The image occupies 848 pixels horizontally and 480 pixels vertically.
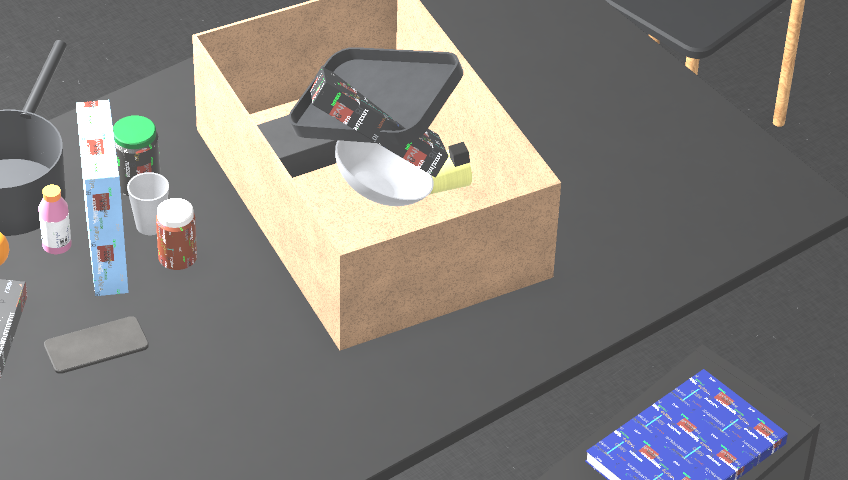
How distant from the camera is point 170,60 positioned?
6088mm

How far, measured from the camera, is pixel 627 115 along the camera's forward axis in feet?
15.370

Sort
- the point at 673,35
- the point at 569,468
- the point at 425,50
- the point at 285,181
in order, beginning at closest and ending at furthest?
1. the point at 569,468
2. the point at 285,181
3. the point at 425,50
4. the point at 673,35

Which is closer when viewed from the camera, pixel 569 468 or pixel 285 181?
pixel 569 468

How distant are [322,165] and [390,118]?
0.950 ft

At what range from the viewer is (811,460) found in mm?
3904

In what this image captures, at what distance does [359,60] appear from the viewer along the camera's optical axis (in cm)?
448.6

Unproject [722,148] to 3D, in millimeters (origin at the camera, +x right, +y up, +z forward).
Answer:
(535, 164, 4628)

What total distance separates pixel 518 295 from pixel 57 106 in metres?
1.941

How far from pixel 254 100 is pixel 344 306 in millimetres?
607

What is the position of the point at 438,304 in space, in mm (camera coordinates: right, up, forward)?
(24, -107, 4289)

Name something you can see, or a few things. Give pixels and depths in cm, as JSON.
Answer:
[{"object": "tray", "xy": [386, 86], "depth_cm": 440.0}, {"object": "cup", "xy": [147, 199], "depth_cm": 444.0}]

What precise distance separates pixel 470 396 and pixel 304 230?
1.260ft

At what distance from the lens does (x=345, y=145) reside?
174.16 inches

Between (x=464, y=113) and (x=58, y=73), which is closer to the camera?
(x=464, y=113)

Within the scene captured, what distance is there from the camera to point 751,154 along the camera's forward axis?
4.618m

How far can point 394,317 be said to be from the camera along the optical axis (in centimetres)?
425.8

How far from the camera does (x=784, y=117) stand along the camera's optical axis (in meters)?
5.961
